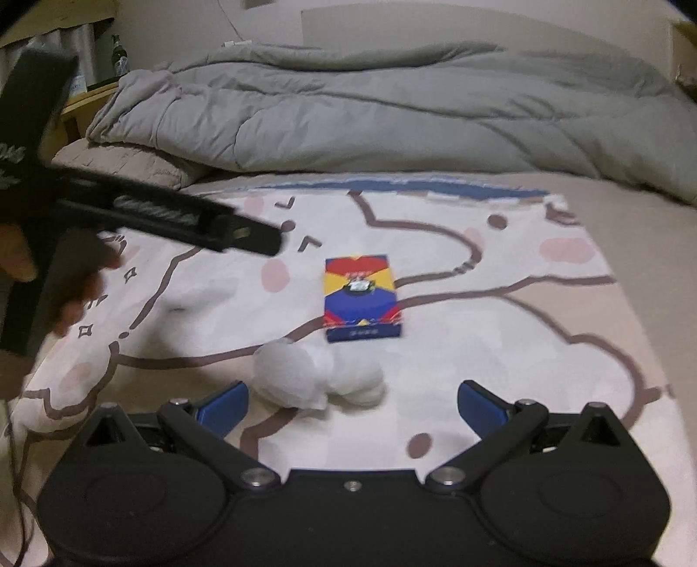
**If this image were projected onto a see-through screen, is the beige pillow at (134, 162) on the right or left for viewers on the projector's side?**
Left.

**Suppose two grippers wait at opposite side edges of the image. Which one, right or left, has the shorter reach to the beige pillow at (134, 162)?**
Left.

